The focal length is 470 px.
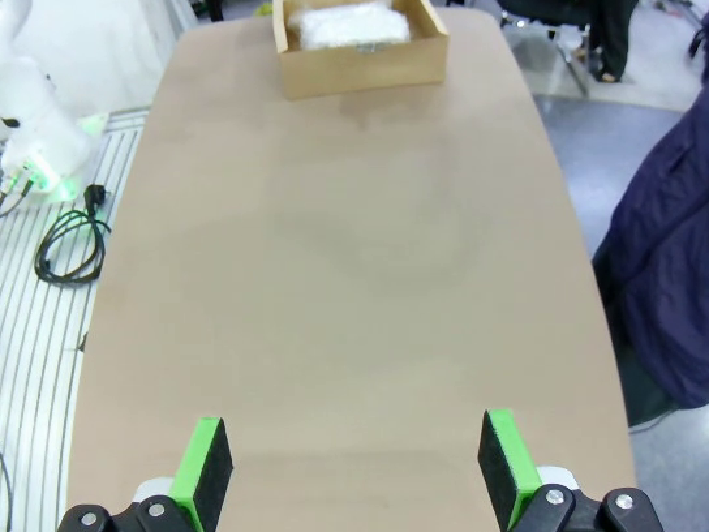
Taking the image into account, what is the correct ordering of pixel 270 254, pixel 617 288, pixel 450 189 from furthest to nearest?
pixel 617 288 > pixel 450 189 > pixel 270 254

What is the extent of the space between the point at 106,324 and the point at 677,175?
717mm

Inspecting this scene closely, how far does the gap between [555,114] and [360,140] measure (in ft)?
5.465

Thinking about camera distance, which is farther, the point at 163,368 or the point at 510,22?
the point at 510,22

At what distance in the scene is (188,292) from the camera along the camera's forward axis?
518mm

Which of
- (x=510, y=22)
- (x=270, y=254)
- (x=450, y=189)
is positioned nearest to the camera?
(x=270, y=254)

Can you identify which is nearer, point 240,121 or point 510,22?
point 240,121

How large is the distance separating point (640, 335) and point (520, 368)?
26.6 centimetres

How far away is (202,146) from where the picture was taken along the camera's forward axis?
638 millimetres

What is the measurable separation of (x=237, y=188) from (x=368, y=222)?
176 millimetres

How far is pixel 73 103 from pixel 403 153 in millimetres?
1985

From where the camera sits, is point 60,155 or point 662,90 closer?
point 60,155

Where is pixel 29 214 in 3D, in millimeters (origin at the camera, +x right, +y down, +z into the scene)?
(-632, -109, 772)

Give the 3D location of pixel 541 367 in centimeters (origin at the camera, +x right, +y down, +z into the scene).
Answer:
(19.4, 10.2, 45.7)

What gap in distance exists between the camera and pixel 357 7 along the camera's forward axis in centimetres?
71.3

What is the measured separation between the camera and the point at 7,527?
18.52 inches

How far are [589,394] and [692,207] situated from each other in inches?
10.46

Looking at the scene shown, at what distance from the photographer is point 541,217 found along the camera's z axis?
0.553m

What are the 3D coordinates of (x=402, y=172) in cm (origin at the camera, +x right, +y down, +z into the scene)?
(6.0, -11.9, 59.5)

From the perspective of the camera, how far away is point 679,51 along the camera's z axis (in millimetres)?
2347

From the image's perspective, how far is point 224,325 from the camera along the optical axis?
1.624 feet

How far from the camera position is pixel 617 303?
25.39 inches

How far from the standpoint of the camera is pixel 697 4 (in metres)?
2.772
